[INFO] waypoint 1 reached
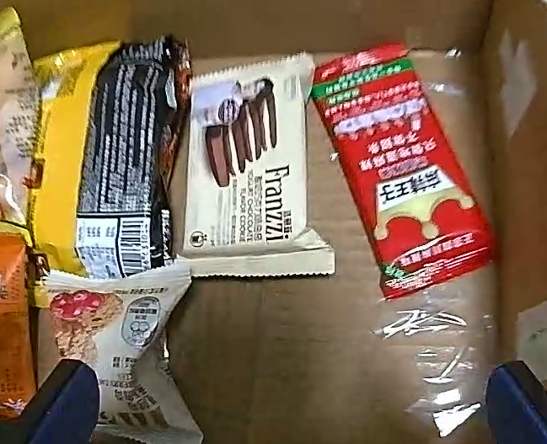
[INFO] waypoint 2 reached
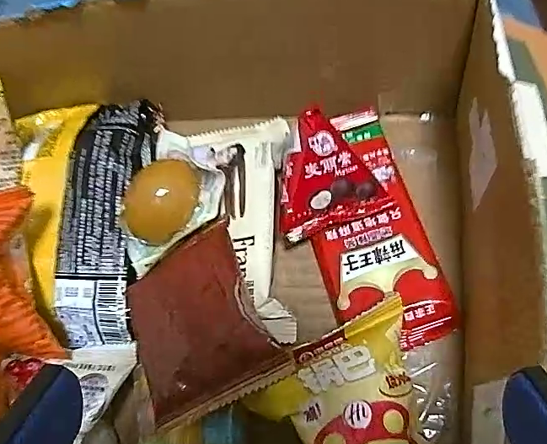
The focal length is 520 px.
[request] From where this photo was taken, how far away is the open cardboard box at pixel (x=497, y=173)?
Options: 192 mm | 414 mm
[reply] 192 mm
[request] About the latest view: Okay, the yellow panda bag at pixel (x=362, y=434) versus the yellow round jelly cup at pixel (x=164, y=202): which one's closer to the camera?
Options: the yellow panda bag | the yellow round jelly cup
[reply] the yellow panda bag
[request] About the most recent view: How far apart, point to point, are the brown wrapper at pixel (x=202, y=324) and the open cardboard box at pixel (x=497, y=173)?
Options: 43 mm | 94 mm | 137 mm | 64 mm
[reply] 137 mm
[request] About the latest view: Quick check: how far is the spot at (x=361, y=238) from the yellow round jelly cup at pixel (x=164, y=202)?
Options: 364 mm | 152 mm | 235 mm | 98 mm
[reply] 98 mm
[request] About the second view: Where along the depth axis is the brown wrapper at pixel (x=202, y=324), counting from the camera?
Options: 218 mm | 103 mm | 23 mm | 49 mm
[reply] 218 mm
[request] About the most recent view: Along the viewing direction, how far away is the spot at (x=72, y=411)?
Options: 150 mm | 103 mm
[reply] 103 mm
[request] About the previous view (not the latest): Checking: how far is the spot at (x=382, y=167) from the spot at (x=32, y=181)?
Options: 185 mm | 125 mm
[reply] 185 mm
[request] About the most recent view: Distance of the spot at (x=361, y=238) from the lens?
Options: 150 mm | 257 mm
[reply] 257 mm
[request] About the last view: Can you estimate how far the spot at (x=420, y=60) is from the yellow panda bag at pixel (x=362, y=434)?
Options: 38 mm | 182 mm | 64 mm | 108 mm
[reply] 182 mm
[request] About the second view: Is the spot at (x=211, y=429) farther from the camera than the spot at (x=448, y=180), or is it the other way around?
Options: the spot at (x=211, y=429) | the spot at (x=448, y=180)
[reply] the spot at (x=448, y=180)
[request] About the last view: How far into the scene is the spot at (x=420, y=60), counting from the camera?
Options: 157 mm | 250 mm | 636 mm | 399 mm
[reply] 250 mm
